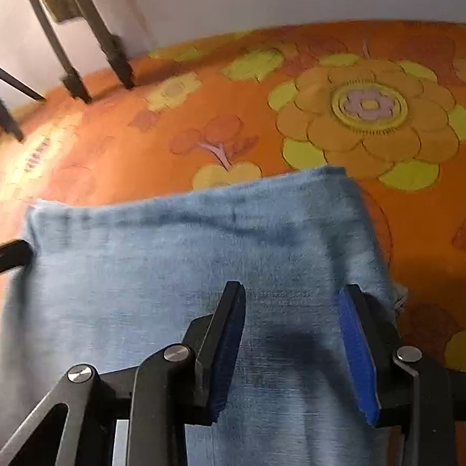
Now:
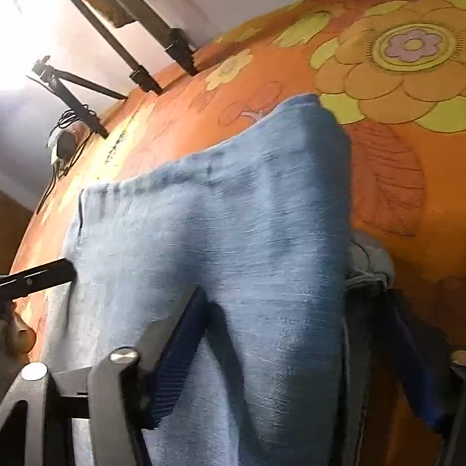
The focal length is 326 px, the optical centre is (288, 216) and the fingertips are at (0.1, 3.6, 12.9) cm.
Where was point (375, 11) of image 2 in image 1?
[330, 61]
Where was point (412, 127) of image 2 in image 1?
[374, 183]
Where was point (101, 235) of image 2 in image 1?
[67, 266]
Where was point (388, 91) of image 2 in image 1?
[351, 147]
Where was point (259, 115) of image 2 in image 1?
[220, 149]
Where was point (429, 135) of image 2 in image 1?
[389, 191]
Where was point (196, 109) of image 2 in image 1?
[138, 129]
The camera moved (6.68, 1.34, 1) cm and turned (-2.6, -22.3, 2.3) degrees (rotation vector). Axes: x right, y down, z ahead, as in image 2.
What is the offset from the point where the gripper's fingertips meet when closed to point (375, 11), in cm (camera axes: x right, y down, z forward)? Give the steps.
Match in image 1: (330, 61)
Lens distortion: too large to triangulate
Depth by eye ≈ 24.8 cm
Right of the camera ≈ 8.0 cm
Down from the camera ≈ -18.8 cm
From the fingertips = (right, down, depth) - fingertips = (8.0, -18.8, 24.8) - (0.1, 3.6, 12.9) = (7.9, -22.4, 11.9) cm
Would the fingertips close on that exact spot? no
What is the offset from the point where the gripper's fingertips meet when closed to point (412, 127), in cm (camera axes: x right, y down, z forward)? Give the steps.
Match in image 1: (374, 183)
Lens distortion: noticeable, but triangulation still works here
Corrected for the turn = (374, 183) rotated by (2.6, 22.3, -2.3) degrees = (533, 152)
Shift in x = 533 - 412 = 121 px
Pixels from centre = 533 - 288 = 245 px
Depth = (focal length · move right - pixels from centre · move ahead) / shift = (326 · 6.68 - 245 · 1) / 121 = (2177.68 - 245) / 121 = 1932.68 / 121 = 16.0 cm
Right of the camera ≈ 6.6 cm
Down from the camera ≈ -4.7 cm
From the fingertips = (right, down, depth) - fingertips = (6.6, -4.7, 16.0) - (0.1, 3.6, 12.9) = (6.5, -8.3, 3.1) cm
Would the fingertips close on that exact spot? no
